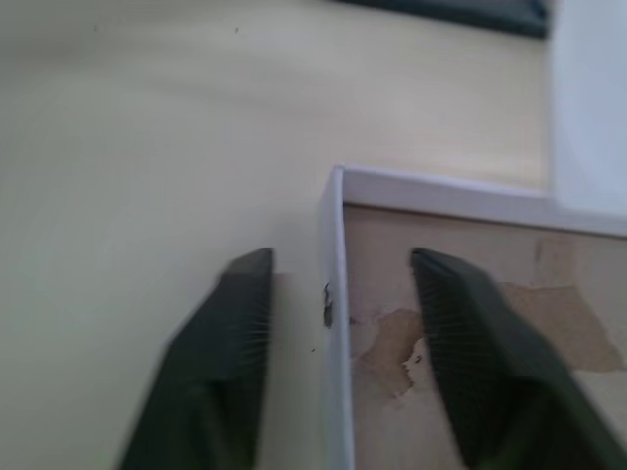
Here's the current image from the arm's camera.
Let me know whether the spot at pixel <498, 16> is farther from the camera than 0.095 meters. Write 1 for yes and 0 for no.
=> 1
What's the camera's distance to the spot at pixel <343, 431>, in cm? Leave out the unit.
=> 8.2
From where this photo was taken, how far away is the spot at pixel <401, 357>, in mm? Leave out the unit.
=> 105
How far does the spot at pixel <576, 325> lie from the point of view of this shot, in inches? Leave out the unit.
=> 5.2
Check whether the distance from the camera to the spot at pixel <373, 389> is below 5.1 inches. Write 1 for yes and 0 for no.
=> 1
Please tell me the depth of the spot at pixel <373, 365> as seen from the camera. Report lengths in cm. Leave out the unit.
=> 10.3
